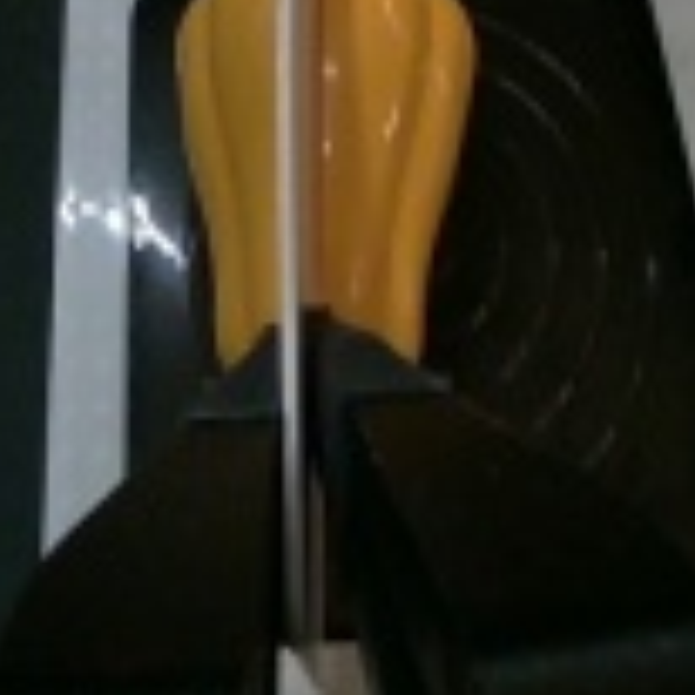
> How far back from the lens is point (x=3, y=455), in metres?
Point (x=3, y=455) sits about 0.227 m away.
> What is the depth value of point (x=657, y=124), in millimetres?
Close to 239 mm.
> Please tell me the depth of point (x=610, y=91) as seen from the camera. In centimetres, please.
Close to 24.2 cm.
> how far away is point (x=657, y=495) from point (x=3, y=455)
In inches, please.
~5.4 in
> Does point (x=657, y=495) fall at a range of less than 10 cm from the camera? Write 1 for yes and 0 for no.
0
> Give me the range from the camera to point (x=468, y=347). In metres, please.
Depth: 0.225 m.
